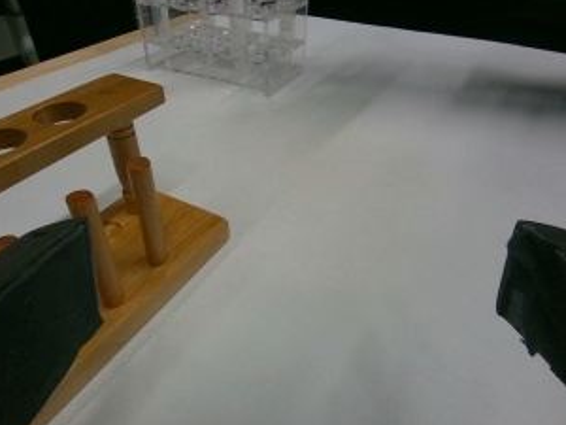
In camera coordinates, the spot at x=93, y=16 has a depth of 222 cm.
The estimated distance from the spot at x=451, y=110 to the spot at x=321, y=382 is 30 cm.
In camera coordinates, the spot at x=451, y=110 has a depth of 38 cm.
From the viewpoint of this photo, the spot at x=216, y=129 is 34 cm away.
